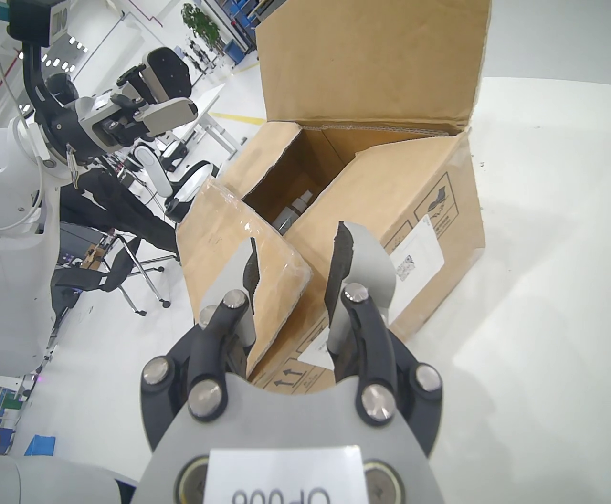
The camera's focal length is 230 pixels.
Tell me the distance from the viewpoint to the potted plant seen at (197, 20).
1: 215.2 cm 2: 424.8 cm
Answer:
2
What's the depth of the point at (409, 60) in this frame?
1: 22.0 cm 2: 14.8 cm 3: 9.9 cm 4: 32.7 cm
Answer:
2
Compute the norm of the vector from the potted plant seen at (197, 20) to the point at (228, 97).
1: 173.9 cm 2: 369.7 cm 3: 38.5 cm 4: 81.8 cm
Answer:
1
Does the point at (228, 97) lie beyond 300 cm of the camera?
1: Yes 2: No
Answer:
1
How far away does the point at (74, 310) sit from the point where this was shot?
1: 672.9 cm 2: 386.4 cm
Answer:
2
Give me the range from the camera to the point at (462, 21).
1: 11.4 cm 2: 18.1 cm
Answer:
1
